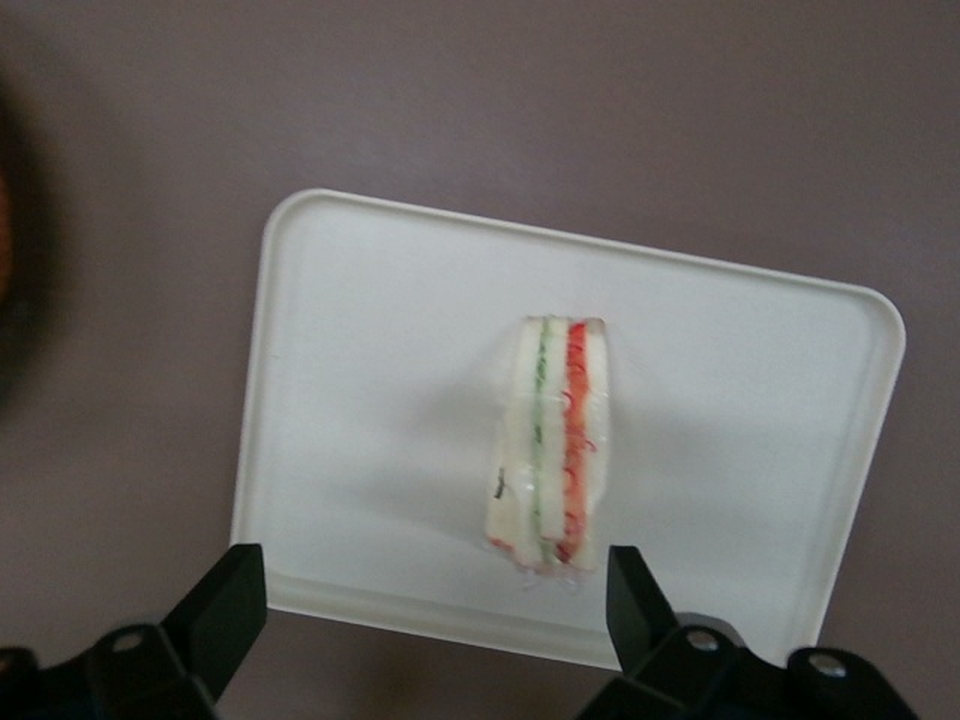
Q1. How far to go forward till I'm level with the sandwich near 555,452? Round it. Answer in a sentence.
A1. Ignoring sideways offset, the sandwich near 555,452 is ahead of the fingertips along the gripper's axis by 13 centimetres.

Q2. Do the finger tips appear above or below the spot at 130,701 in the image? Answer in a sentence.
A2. The finger tips appear above the spot at 130,701 in the image.

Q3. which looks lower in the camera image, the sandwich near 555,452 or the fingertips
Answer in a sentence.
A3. The fingertips are lower in the camera image.

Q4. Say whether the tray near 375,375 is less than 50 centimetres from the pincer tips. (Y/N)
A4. Y

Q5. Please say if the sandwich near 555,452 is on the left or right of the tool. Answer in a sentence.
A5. The side of the gripper that the sandwich near 555,452 is on is the right.

